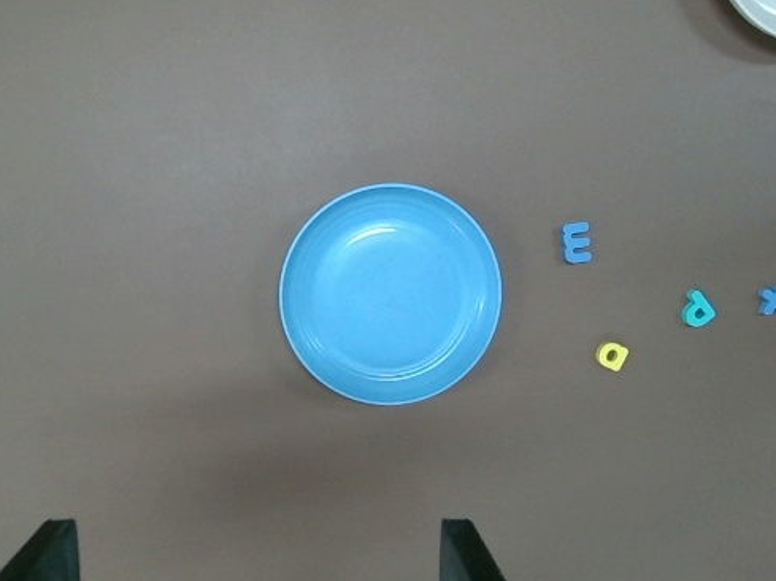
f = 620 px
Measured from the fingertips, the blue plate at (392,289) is 42 centimetres away.
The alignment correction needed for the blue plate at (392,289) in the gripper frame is 9 centimetres right and 4 centimetres up.
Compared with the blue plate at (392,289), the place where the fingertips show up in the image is lower.
